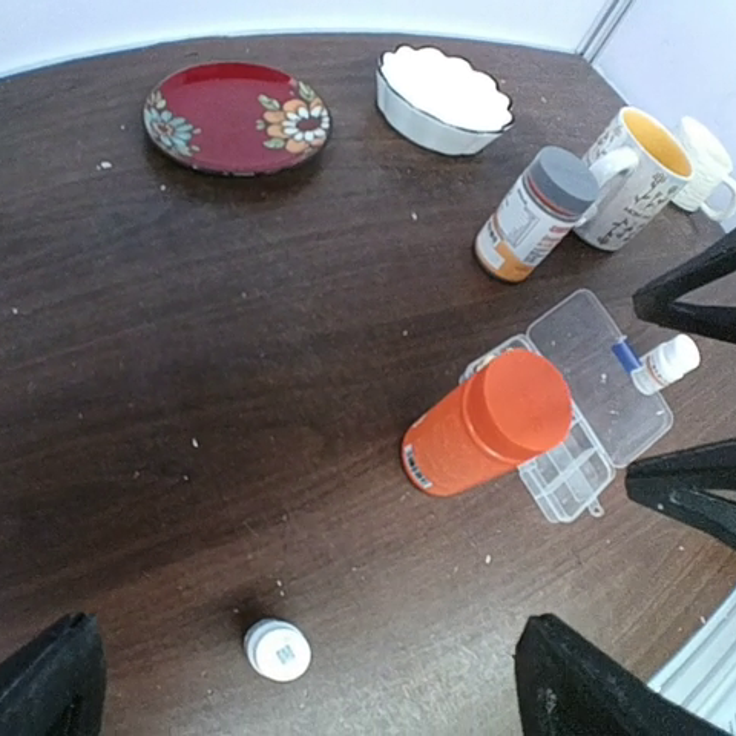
Carrying the bottle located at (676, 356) to the grey cap located at (560, 175) means a horizontal move to the left in the frame.
For the bottle versus the grey cap located at (560, 175) in the camera frame, the vertical direction is down.
